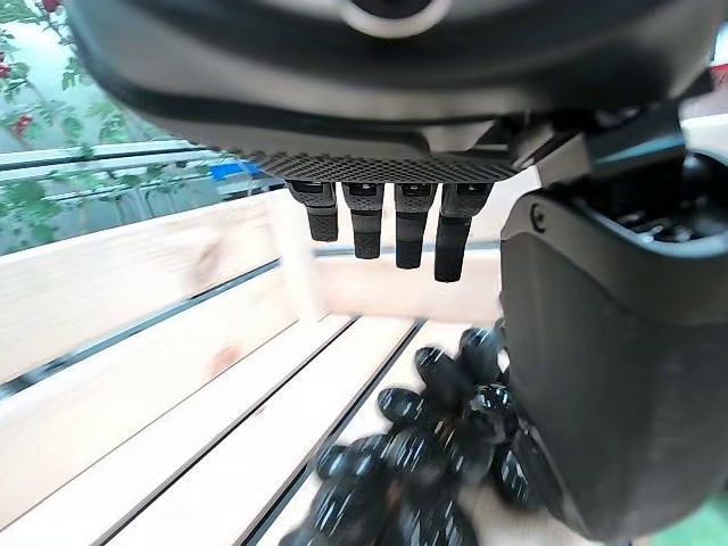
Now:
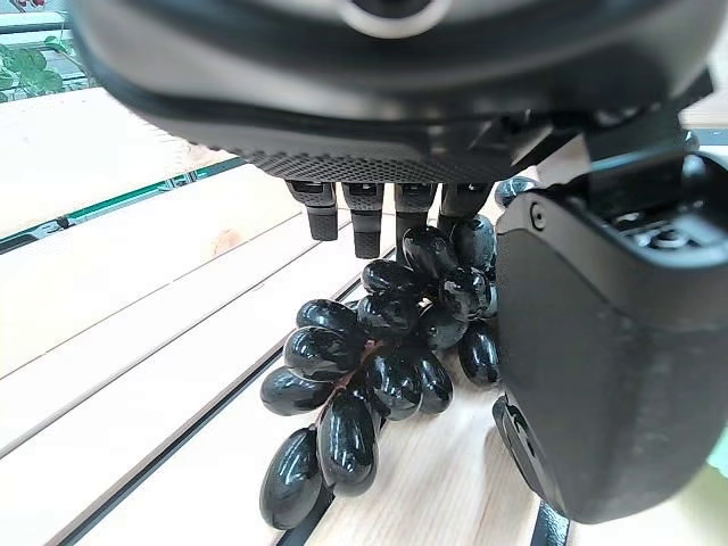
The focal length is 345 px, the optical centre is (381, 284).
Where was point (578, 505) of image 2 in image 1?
on the gripper
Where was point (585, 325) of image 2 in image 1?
on the gripper
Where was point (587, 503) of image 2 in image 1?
on the gripper
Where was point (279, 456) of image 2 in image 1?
out of view
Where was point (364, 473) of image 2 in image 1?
out of view
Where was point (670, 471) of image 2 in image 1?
on the gripper
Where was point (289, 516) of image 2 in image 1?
out of view
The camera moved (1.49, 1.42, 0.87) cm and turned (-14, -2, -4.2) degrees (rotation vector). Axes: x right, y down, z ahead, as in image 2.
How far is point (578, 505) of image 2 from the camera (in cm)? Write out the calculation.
In image 1: it moves with the camera, so can't triangulate
Depth ≈ 8.2 cm
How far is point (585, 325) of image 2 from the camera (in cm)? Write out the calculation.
In image 1: it moves with the camera, so can't triangulate
Depth ≈ 6.4 cm
